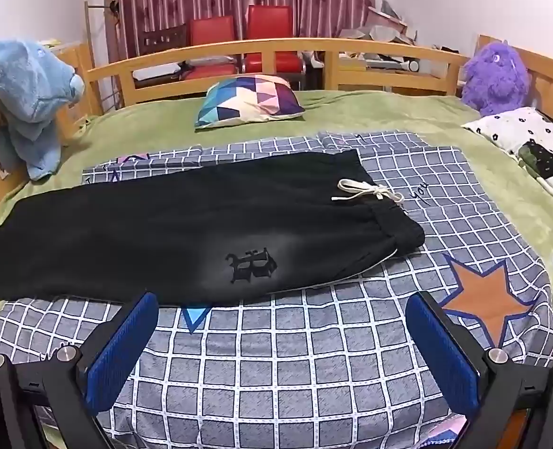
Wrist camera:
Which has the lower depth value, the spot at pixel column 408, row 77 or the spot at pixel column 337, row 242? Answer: The spot at pixel column 337, row 242
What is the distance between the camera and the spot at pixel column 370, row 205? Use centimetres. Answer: 49.5 cm
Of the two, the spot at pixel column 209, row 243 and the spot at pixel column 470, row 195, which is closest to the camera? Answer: The spot at pixel column 209, row 243
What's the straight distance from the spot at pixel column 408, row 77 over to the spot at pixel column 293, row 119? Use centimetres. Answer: 72.8 cm
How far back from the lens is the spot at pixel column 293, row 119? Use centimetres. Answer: 95.1 cm
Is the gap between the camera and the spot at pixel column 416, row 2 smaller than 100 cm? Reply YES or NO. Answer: NO
